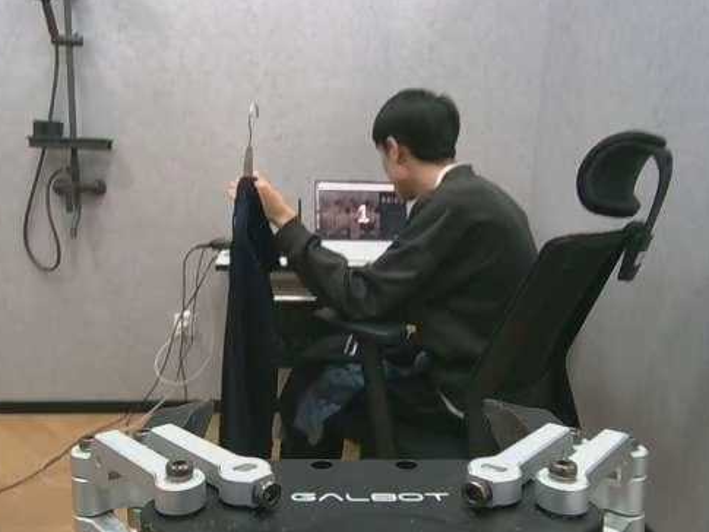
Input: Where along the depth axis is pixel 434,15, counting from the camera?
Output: About 2236 mm
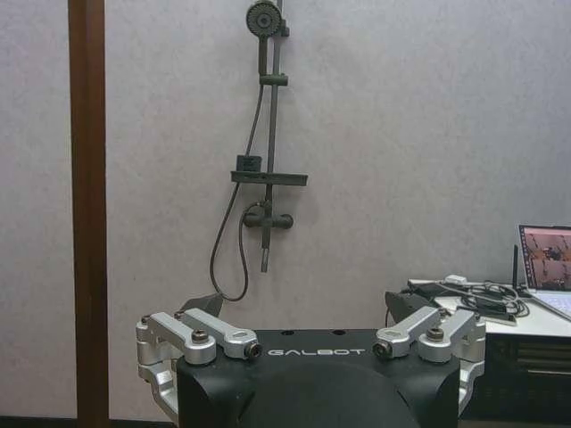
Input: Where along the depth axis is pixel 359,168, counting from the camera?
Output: About 1377 mm
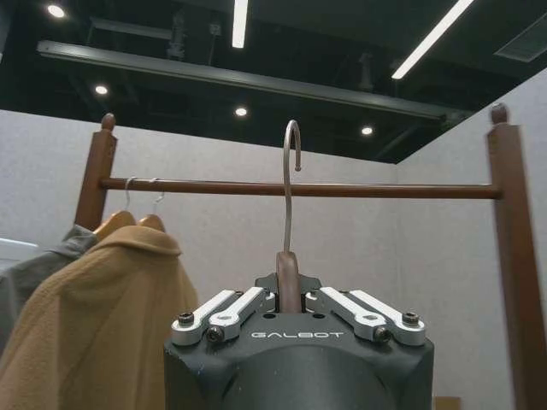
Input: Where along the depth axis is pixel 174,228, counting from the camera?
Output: About 2095 mm
